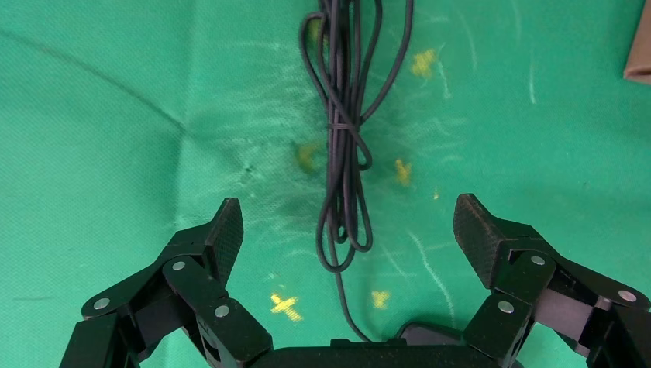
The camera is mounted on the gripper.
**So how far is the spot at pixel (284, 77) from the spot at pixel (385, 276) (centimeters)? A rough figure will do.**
That's roughly 13cm.

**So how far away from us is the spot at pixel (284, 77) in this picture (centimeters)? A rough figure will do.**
About 16cm from the camera.

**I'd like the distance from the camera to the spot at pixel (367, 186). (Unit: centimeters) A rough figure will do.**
Maybe 19cm.

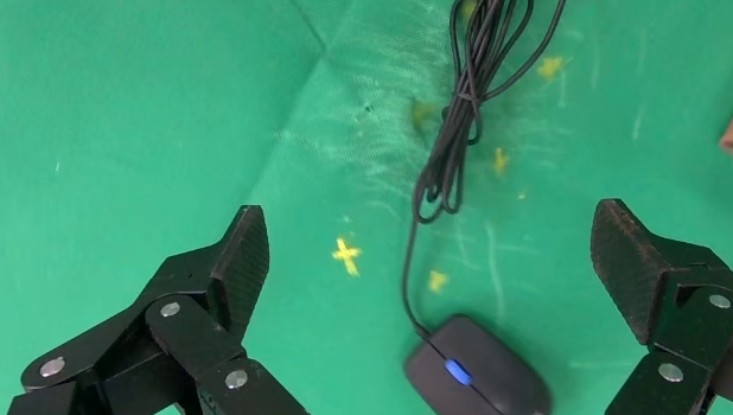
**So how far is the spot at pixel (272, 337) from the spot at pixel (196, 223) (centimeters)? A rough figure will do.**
That's roughly 8cm.

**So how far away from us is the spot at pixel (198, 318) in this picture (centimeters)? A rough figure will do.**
About 10cm from the camera.

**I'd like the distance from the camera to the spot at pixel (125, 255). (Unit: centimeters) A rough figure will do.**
Maybe 27cm.

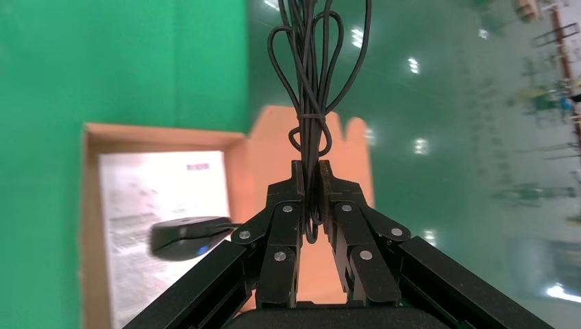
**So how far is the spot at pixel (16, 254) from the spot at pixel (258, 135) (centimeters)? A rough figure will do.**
That's roughly 28cm.

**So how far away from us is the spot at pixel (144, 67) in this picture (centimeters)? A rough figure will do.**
About 39cm from the camera.

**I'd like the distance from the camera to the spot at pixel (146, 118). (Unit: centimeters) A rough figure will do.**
Maybe 38cm.

